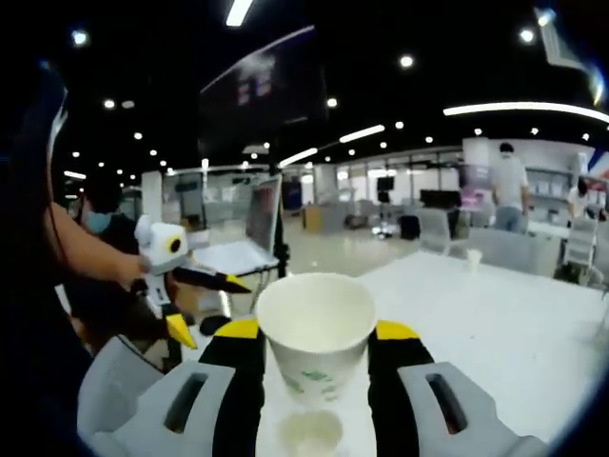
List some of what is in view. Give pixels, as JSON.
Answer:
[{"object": "paper cup", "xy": [315, 345]}, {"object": "white table", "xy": [495, 323]}]

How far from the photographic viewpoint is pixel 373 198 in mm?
6036

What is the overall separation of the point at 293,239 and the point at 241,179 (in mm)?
3004

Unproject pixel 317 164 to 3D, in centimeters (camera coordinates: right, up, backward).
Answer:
(9.4, 208.9, -598.6)

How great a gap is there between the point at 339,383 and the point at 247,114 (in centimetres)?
68.0

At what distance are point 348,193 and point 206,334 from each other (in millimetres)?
5944

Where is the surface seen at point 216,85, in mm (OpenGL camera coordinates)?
(-389, 583, -572)

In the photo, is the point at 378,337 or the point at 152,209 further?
the point at 152,209

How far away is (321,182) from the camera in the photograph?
19.824 feet

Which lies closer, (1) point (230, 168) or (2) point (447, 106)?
(2) point (447, 106)

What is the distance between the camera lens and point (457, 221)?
326.7cm

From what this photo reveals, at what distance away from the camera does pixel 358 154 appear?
579.4cm

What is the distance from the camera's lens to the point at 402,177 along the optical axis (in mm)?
5640

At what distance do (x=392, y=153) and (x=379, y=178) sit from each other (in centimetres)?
176.0

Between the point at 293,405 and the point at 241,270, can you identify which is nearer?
the point at 293,405

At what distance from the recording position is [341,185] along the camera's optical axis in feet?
20.456

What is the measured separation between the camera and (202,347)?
1.237 feet

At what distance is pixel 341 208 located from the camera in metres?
5.781
